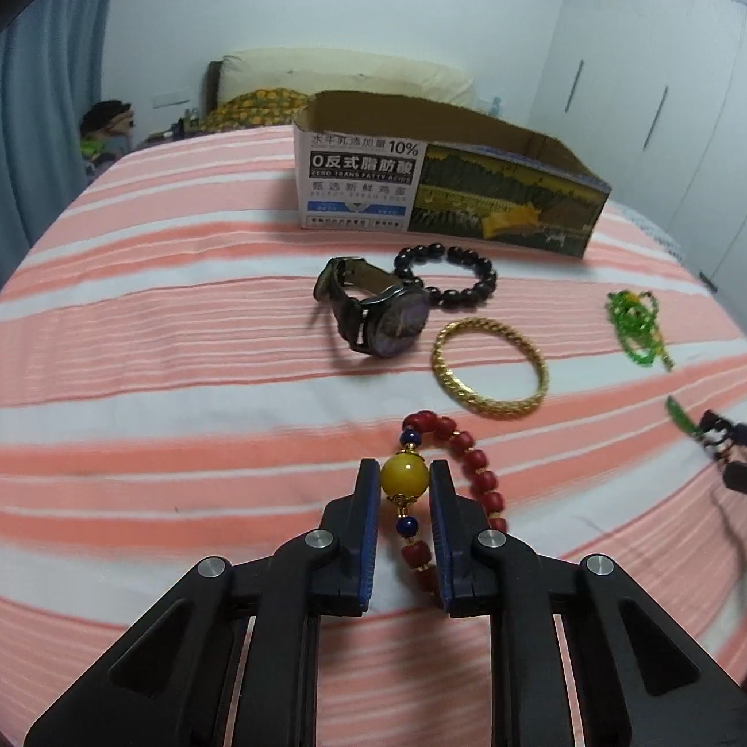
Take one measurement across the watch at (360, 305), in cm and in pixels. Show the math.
Real size: about 6.0 cm
Edges: (315, 284), (419, 334)
Size in the image = sqrt((419 - 315)^2 + (334 - 284)^2) = 115 px
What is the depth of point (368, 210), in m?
0.253
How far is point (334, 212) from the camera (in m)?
0.250
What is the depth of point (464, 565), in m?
0.073
